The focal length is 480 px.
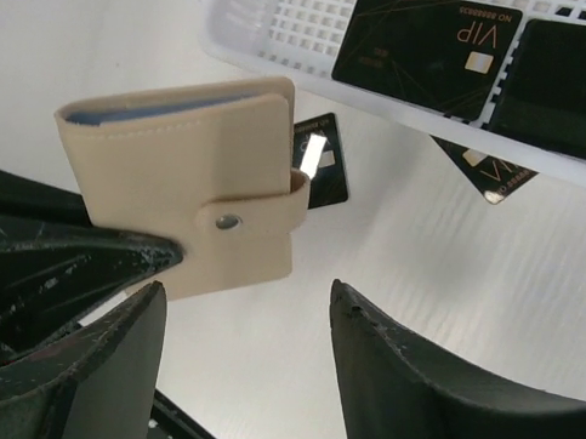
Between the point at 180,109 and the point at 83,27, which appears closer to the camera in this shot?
the point at 180,109

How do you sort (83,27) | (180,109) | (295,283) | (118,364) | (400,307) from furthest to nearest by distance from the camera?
(83,27) > (295,283) > (400,307) > (180,109) > (118,364)

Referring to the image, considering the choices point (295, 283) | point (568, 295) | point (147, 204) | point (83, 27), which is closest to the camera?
point (147, 204)

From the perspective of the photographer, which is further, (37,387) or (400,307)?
(400,307)

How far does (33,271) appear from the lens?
17.3cm

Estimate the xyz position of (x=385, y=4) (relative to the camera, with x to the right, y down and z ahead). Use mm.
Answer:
(49, -116, 261)

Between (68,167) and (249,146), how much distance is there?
11.93 inches

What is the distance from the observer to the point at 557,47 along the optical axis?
0.22m

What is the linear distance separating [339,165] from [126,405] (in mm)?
206

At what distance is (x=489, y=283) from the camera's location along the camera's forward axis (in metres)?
0.24

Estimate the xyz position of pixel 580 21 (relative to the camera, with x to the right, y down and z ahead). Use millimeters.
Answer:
(129, -89, 222)

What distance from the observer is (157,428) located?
35.6 cm

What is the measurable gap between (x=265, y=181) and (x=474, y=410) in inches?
5.15

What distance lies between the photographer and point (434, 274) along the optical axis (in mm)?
256

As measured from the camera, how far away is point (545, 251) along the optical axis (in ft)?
0.76

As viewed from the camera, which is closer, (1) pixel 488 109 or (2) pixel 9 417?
(2) pixel 9 417

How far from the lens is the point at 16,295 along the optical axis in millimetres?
177

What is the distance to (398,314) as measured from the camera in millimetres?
266

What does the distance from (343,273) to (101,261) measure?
5.70 inches

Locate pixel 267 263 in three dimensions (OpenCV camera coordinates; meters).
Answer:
(-0.012, 0.020, 0.214)

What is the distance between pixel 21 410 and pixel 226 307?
27.3 centimetres

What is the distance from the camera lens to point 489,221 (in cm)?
24.4

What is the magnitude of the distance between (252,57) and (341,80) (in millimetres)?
52
